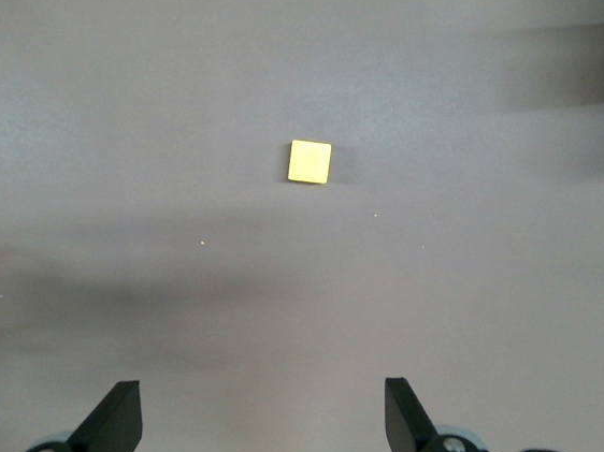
Q: the yellow block near [311, 158] how wide
A: 1.9 inches
